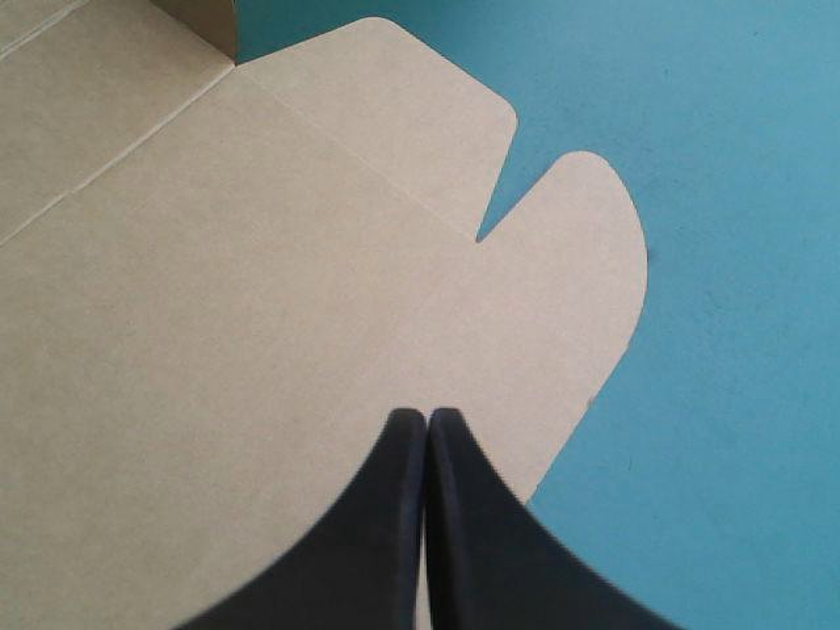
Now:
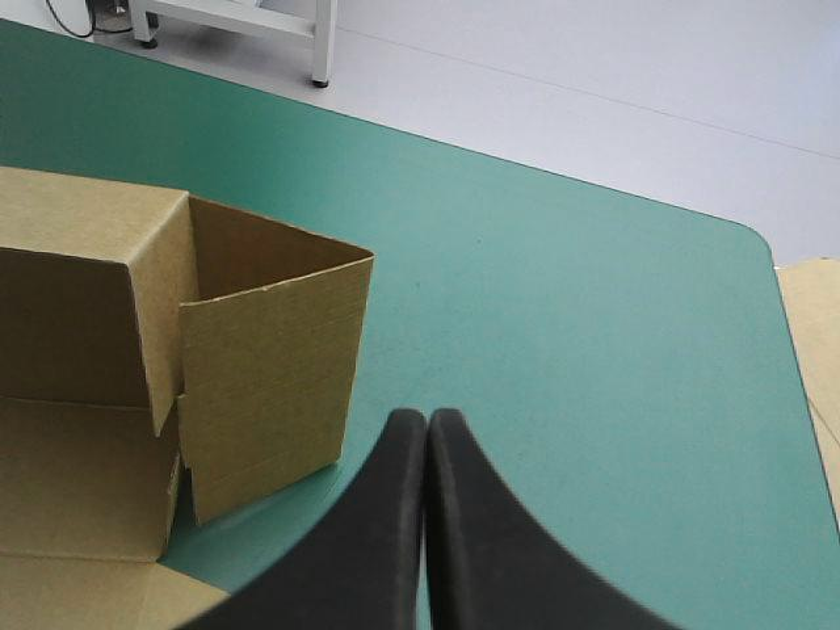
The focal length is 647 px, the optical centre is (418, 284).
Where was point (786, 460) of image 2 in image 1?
out of view
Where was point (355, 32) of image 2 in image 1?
out of view
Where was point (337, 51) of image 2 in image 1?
out of view
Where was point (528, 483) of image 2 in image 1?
[761, 341]
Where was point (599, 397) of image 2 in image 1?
out of view
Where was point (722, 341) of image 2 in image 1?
out of view
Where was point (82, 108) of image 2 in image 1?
out of view
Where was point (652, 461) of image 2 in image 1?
out of view
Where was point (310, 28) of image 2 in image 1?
out of view
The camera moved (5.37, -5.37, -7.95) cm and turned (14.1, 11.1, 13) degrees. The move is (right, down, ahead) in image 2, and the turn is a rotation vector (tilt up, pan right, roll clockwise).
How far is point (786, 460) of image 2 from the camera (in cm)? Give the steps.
In image 1: out of view, so can't triangulate
Depth by eye ~ 52.1 cm
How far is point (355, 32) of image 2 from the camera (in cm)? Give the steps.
In image 1: out of view, so can't triangulate
Depth by eye ~ 206.9 cm
